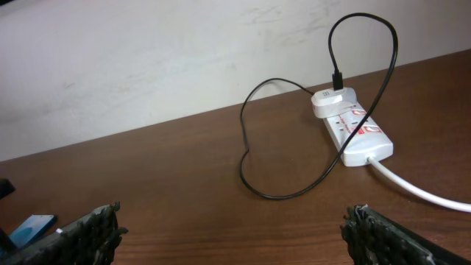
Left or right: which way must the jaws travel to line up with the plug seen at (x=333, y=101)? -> right
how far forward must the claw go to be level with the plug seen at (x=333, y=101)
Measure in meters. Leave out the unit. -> 0.300
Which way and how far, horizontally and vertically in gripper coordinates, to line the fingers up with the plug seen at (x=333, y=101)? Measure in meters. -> 0.159 to the right, then 0.045 down
